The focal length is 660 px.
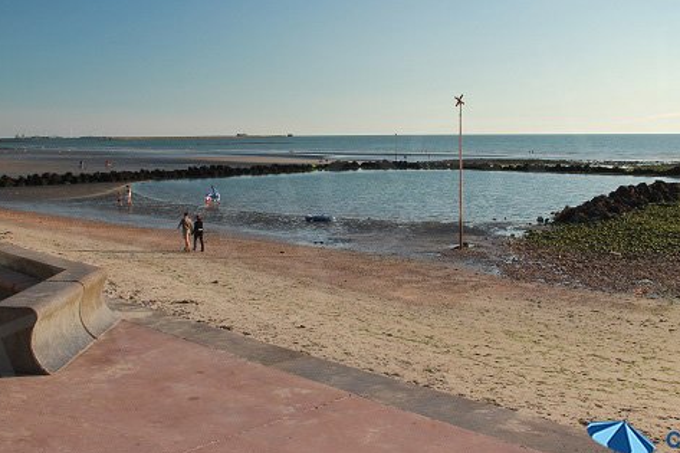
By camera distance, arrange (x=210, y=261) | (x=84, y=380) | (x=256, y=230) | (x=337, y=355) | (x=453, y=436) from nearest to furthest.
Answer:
(x=453, y=436) → (x=84, y=380) → (x=337, y=355) → (x=210, y=261) → (x=256, y=230)

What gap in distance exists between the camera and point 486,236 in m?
28.6

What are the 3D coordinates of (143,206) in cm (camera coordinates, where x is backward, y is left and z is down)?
(-4150, 1234, -126)

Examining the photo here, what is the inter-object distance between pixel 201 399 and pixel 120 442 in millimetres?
883

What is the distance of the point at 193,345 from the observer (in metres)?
6.91

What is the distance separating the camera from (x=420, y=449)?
14.9 feet

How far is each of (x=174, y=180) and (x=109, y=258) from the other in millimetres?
48866

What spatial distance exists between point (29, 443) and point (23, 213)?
111ft

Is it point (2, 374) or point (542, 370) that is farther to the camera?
point (542, 370)

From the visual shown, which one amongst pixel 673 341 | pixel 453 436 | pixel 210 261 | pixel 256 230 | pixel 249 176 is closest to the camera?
pixel 453 436

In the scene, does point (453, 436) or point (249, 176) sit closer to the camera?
point (453, 436)

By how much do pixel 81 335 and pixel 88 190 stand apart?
5028 cm

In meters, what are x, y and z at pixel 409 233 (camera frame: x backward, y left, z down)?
(-29.77, -3.12, 0.32)

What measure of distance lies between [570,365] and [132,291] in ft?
27.9

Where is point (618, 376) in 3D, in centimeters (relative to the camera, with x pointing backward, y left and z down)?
(-932, -396, 212)

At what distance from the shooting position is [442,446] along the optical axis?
4.57 meters

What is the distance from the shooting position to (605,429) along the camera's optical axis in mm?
4690

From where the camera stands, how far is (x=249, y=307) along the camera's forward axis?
1316cm

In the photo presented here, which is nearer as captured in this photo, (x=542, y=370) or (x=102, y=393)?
(x=102, y=393)

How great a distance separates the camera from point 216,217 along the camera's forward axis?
1414 inches

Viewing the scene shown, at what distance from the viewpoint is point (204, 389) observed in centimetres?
566

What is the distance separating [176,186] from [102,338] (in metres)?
54.9

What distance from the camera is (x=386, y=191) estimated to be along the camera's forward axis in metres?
55.5
